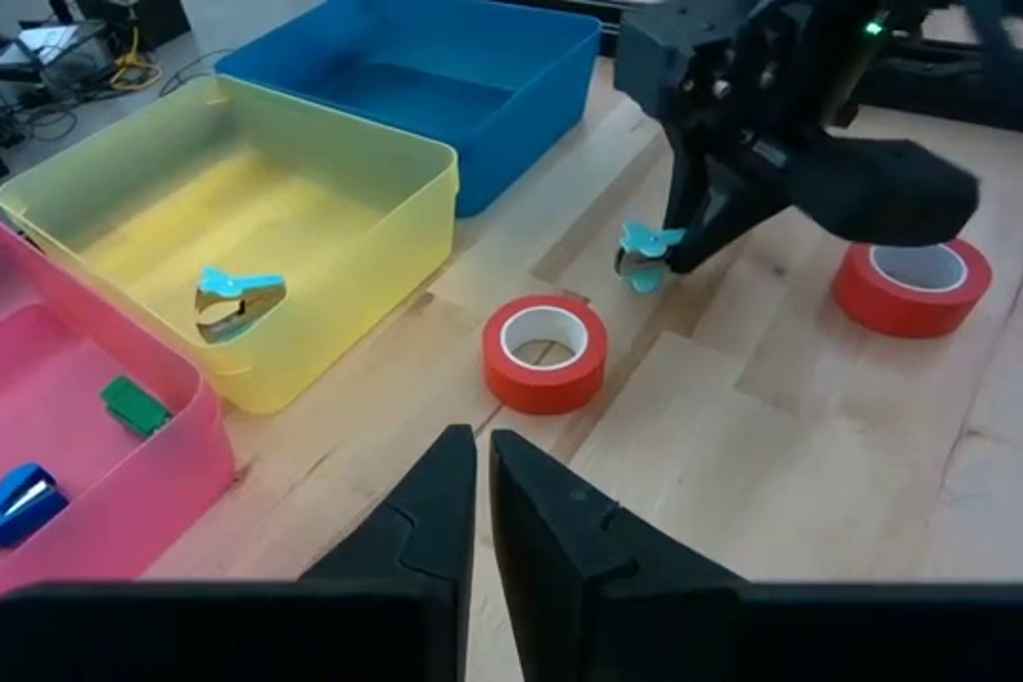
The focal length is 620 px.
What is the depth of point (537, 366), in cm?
32.6
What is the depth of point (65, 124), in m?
2.631
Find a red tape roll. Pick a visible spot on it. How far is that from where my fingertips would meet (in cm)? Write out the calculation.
Where the fingertips would meet: at (480, 454), depth ≈ 11.0 cm
Red tape roll: at (538, 389), depth ≈ 29.2 cm
Forward = object depth − fingertip depth = 29.2 − 11.0 = 18.2 cm
Right of the fingertips ≈ 4.4 cm
Down from the fingertips ≈ 0.1 cm
Total distance = √(forward² + right² + down²) = √(18.2² + 4.4² + 0.1²) = 18.7 cm
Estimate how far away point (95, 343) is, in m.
0.380
